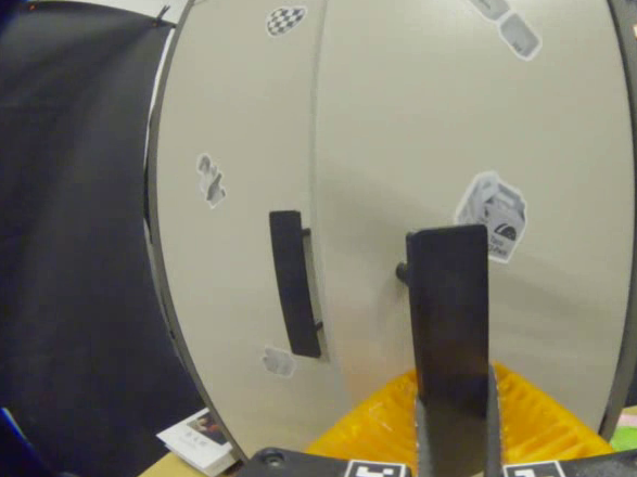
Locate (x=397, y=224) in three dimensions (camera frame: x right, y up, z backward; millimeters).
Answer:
(33, 6, -141)

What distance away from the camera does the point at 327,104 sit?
0.480 ft

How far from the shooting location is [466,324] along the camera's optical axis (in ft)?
0.334

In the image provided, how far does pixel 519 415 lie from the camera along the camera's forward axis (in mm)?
84

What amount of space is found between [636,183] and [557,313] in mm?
74

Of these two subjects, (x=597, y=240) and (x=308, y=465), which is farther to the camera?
(x=597, y=240)

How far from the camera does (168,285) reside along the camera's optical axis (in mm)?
221

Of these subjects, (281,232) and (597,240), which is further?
(281,232)

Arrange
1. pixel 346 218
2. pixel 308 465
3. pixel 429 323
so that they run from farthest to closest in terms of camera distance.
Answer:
pixel 346 218 > pixel 429 323 > pixel 308 465

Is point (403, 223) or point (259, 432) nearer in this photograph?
point (403, 223)

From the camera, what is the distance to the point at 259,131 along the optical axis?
0.542 ft

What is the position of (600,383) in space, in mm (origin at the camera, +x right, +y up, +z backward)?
(128, -86, -114)

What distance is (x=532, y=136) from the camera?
0.364 feet

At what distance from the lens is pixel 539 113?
0.108m

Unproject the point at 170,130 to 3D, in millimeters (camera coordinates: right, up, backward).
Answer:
(-100, 72, -198)

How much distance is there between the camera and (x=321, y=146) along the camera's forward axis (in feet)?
0.492

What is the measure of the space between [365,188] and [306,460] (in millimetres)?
116

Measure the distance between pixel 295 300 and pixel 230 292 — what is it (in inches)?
1.84

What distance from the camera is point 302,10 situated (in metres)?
0.148

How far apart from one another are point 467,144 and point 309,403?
0.172 metres

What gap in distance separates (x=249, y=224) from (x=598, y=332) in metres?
0.178

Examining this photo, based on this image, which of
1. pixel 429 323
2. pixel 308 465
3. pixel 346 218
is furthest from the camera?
pixel 346 218

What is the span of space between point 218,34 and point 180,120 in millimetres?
63
